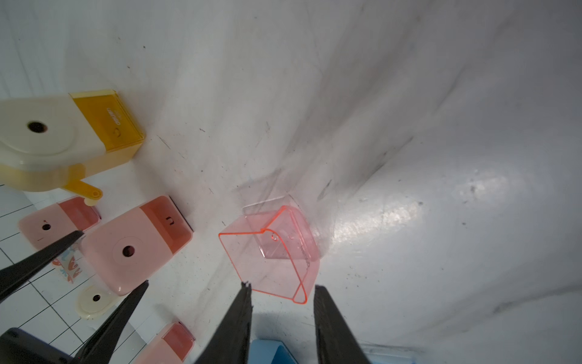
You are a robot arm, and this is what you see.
if the hand moves 100 mm straight ahead, does it still fall short of the translucent pink plastic tray at pixel x=267, y=241
Write 1 for yes and 0 for no.
Answer: 0
can u tell if the yellow pencil sharpener at pixel x=67, y=137 is left or right of gripper
Answer: Easy: left.
left or right to line up w/ the pink pencil sharpener at pixel x=134, y=244?
Answer: left
